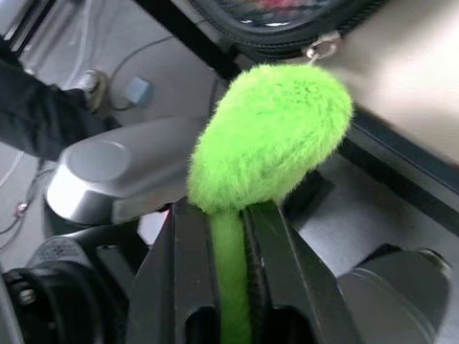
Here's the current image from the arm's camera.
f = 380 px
Input: Please estimate the real-world length of the fuzzy green pompom seen at [283, 116], taking its longest visible dimension. I need it in inches. Answer in JSON.
Output: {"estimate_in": 1.4}
Input: Could you tell me the width of the fuzzy green pompom seen at [283, 116] in inches? Answer in JSON.
Output: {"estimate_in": 0.9}
Input: What's the distance to the fuzzy green pompom seen at [283, 116] from the camera position in inches? Answer in JSON.
Output: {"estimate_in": 3.0}
